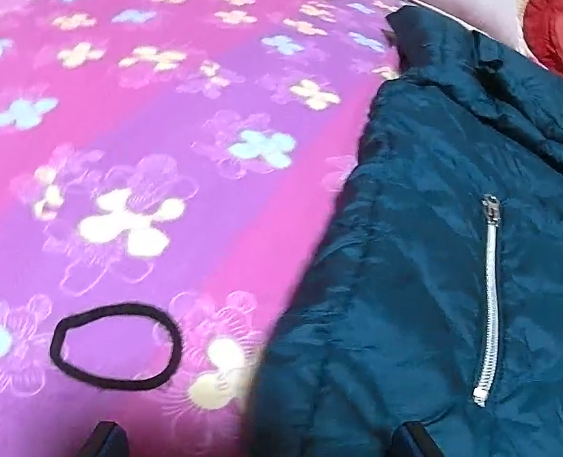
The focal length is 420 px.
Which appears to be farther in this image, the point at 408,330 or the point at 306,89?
the point at 306,89

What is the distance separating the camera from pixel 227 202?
20.8 centimetres

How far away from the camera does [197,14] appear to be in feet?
1.23

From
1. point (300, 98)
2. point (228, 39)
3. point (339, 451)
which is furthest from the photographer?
point (228, 39)

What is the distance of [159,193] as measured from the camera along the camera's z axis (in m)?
0.20

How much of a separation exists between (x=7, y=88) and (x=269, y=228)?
21.4cm

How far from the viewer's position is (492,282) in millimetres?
192

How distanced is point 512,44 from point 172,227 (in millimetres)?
872

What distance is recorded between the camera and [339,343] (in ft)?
0.42

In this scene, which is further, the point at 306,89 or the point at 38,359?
the point at 306,89

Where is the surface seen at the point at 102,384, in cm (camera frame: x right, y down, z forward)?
(-6.4, 5.4, 13.3)

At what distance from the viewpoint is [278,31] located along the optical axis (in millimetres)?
382

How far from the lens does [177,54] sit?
1.001 ft

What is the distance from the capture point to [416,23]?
15.49 inches

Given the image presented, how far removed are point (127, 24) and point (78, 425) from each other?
13.40 inches

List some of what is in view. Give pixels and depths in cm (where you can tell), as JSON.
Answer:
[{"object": "jacket", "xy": [533, 294], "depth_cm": 19.4}, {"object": "black hair tie", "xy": [117, 346]}]

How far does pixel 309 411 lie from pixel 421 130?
0.21 meters

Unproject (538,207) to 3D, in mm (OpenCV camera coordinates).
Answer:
(178, -23, 256)
